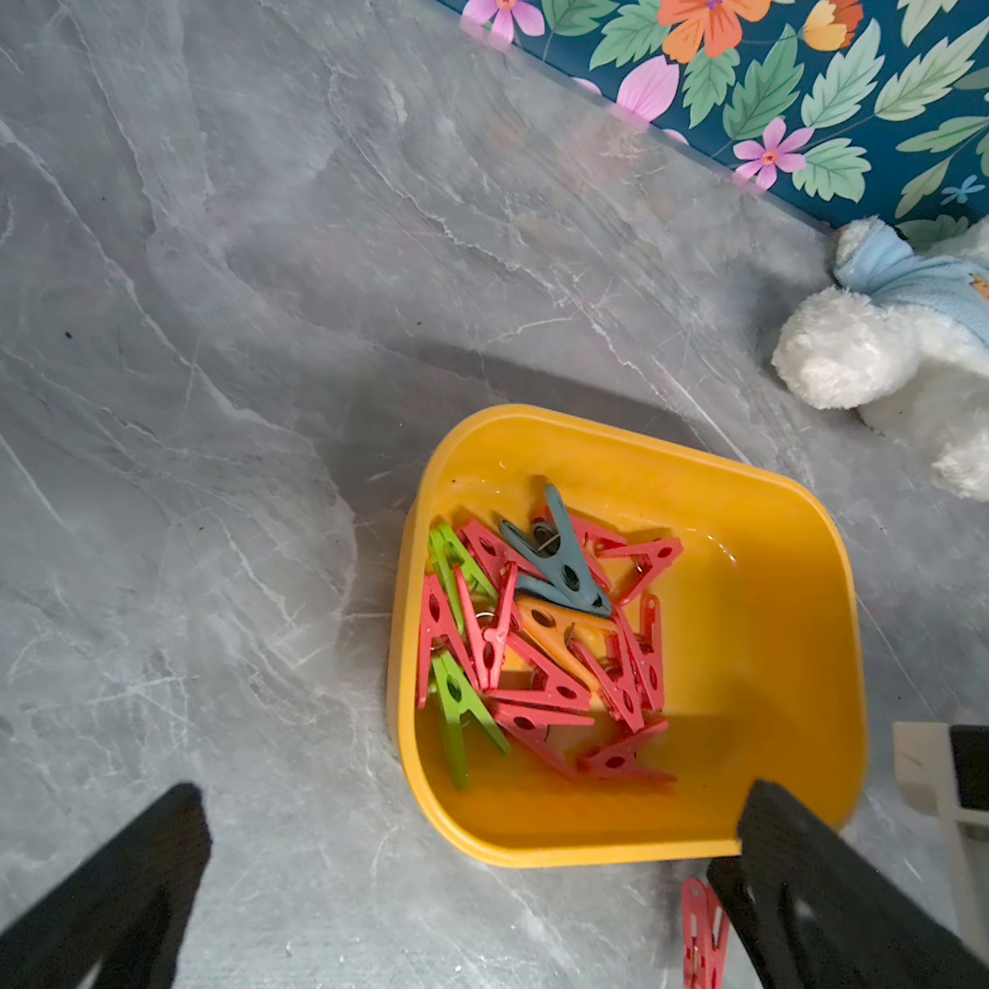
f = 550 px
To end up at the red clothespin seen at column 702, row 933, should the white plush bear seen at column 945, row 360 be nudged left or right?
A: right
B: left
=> B
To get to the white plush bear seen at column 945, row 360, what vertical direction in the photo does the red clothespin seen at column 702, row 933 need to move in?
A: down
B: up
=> B
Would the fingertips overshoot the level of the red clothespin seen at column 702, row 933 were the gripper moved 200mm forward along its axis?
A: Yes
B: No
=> A
